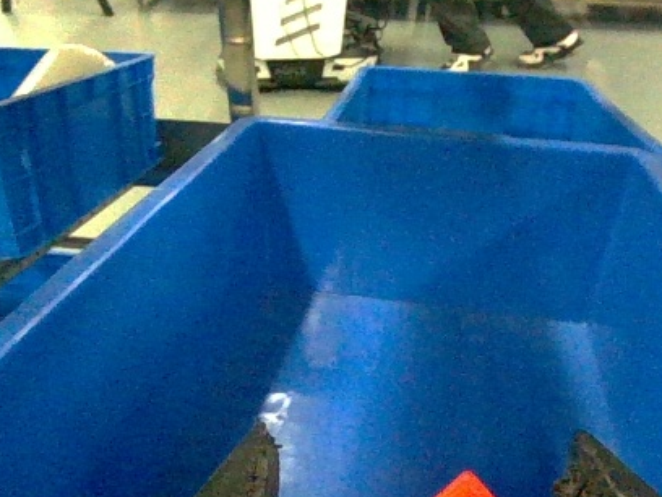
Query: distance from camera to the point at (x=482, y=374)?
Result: 53.8 centimeters
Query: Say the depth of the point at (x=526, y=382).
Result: 52.7 centimeters
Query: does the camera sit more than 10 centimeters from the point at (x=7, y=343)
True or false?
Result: True
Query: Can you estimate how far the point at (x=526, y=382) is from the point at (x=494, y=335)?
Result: 6.8 centimeters
